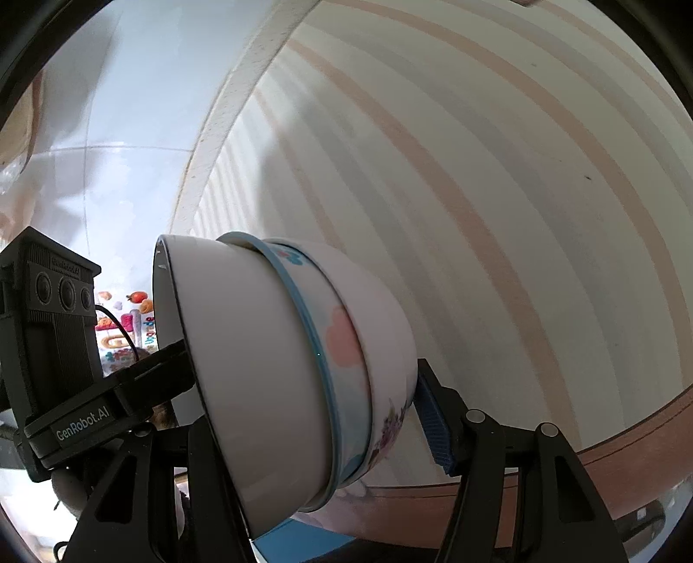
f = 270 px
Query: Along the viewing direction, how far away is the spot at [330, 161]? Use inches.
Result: 7 inches.
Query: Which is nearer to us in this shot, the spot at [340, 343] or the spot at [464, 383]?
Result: The spot at [340, 343].
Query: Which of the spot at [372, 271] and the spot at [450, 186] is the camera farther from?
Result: The spot at [372, 271].
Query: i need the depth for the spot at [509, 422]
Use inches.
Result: 4 inches.
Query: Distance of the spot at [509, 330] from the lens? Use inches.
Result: 4 inches.
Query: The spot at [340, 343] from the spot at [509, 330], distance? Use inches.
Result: 3 inches.
